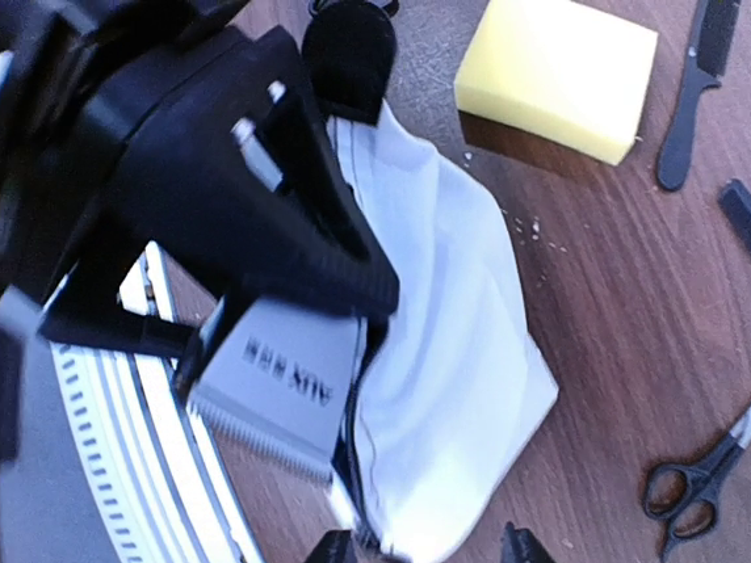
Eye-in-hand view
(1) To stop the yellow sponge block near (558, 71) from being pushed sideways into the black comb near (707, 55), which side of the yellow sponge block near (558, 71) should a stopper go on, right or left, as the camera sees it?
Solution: right
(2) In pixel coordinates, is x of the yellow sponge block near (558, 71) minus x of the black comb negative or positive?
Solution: negative
